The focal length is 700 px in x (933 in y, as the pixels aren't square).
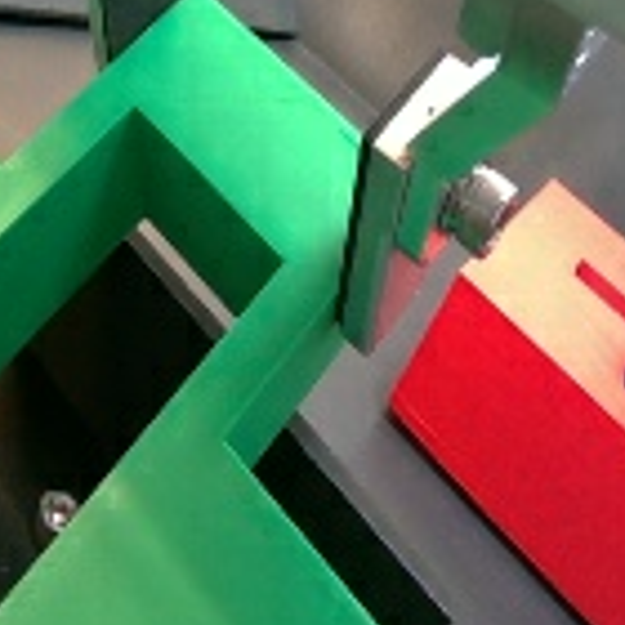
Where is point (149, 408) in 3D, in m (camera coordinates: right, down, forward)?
(-0.040, 0.018, 0.167)

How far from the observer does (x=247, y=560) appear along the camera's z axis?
0.365ft

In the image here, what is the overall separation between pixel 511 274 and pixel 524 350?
0.128 ft

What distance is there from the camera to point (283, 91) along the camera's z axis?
5.95 inches

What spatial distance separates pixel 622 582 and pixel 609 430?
0.04 meters

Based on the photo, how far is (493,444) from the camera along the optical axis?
0.26m

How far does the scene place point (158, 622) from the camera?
105 mm

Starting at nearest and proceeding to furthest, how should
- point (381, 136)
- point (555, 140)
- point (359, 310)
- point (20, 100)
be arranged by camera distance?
point (381, 136) → point (359, 310) → point (20, 100) → point (555, 140)

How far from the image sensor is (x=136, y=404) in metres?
0.17

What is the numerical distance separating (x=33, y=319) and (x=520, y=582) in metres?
0.19

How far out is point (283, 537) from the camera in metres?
0.11

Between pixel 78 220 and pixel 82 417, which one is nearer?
pixel 78 220

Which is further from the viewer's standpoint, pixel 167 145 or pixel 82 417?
pixel 82 417

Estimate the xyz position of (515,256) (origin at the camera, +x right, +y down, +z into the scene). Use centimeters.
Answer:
(8.4, -1.7, 30.7)

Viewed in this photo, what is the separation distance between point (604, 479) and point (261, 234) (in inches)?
6.51

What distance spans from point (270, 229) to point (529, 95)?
0.176 feet

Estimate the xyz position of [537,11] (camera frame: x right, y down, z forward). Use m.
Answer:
(0.028, -0.028, 0.093)

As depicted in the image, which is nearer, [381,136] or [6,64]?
[381,136]

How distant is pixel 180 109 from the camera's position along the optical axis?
145 millimetres

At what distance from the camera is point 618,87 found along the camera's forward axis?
514mm

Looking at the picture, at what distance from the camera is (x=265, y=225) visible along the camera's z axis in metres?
0.14

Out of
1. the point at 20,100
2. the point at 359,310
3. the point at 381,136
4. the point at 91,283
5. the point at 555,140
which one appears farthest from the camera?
the point at 555,140

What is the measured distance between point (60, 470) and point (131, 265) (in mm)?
42
